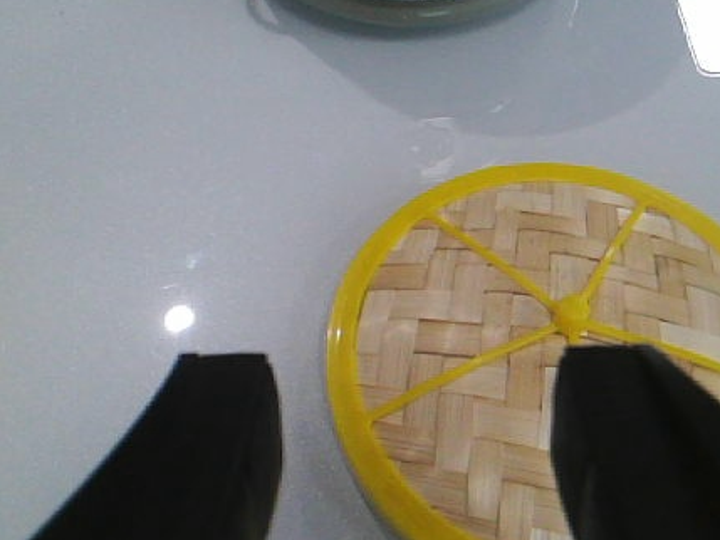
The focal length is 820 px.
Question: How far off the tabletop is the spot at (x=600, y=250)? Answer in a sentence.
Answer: Relative to the tabletop, the height of the spot at (x=600, y=250) is 35 mm.

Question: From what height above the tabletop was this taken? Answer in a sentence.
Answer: The lens's height over the tabletop is 367 mm.

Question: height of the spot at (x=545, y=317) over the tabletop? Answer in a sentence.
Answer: Relative to the tabletop, the height of the spot at (x=545, y=317) is 41 mm.

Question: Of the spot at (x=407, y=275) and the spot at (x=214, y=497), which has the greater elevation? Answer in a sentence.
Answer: The one that's higher is the spot at (x=214, y=497).

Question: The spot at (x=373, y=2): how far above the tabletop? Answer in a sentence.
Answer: Relative to the tabletop, the height of the spot at (x=373, y=2) is 44 mm.

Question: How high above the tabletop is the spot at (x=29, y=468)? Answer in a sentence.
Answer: The spot at (x=29, y=468) is 0 mm above the tabletop.

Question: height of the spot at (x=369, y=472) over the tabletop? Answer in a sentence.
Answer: Relative to the tabletop, the height of the spot at (x=369, y=472) is 22 mm.

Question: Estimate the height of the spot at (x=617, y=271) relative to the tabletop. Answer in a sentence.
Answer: Measured up from the tabletop, the spot at (x=617, y=271) is at 36 mm.

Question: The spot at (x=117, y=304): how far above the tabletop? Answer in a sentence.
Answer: The spot at (x=117, y=304) is 0 mm above the tabletop.

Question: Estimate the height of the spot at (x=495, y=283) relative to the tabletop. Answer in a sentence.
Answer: The spot at (x=495, y=283) is 35 mm above the tabletop.

